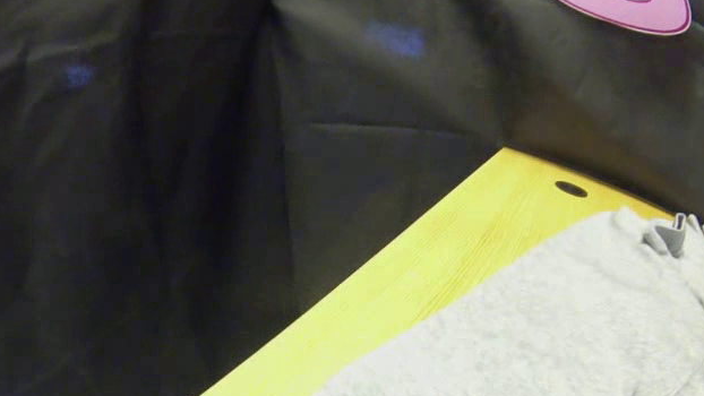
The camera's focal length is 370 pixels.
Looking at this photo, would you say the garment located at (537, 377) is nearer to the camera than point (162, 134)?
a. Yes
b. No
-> a
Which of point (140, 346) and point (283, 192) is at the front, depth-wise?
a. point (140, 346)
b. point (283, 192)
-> a
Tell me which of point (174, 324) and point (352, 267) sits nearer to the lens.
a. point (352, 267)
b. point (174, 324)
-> b
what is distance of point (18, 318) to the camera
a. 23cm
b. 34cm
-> a
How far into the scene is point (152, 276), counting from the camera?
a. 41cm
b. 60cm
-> a
